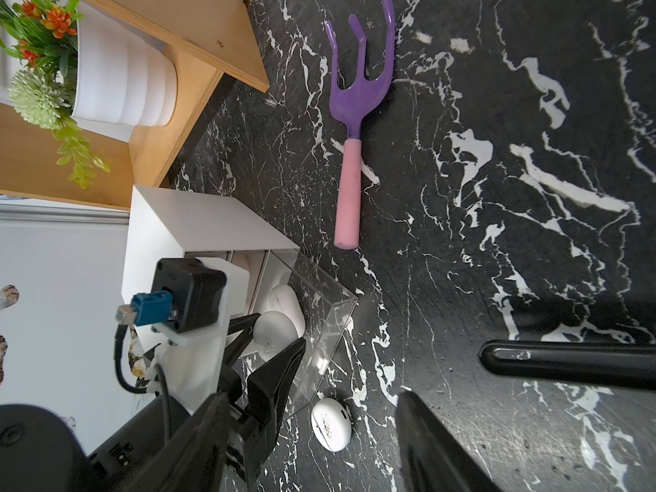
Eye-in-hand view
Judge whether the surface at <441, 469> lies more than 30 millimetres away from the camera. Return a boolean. true
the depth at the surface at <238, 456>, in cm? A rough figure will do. 19 centimetres
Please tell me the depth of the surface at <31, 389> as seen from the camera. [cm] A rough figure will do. 58 centimetres
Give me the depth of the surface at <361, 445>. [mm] 295 millimetres
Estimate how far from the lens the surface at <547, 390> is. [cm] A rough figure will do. 20 centimetres
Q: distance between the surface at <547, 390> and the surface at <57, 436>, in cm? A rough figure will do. 28 centimetres
